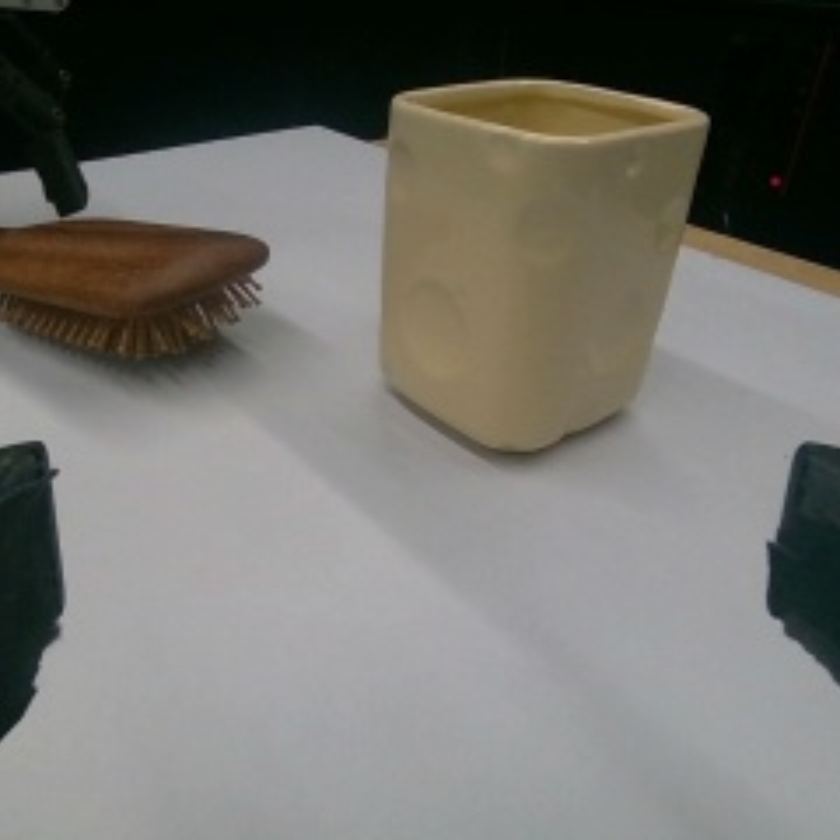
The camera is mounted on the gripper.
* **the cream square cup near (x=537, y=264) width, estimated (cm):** 9.7
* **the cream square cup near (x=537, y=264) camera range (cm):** 22.2
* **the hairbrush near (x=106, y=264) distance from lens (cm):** 30.0
